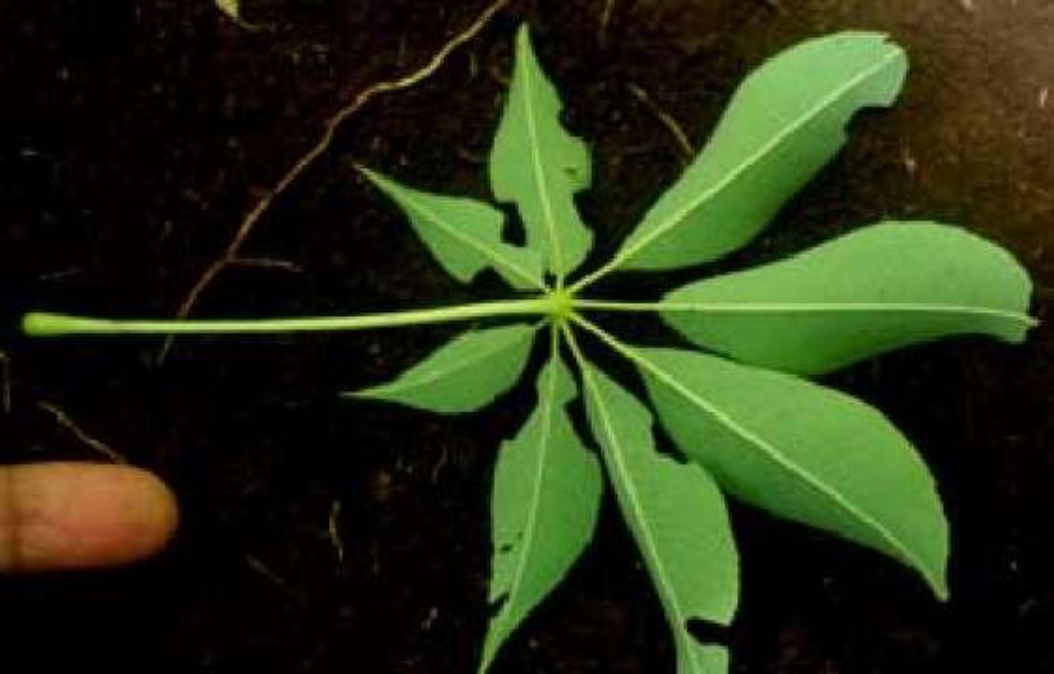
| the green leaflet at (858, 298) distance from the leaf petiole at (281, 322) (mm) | 86 |
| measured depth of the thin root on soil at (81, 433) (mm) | 343 |
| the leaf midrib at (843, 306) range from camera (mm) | 310 |
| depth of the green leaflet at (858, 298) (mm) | 310 |
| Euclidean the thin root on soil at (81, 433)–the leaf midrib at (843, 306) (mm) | 123 |
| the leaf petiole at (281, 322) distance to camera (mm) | 323 |
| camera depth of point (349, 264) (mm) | 342 |
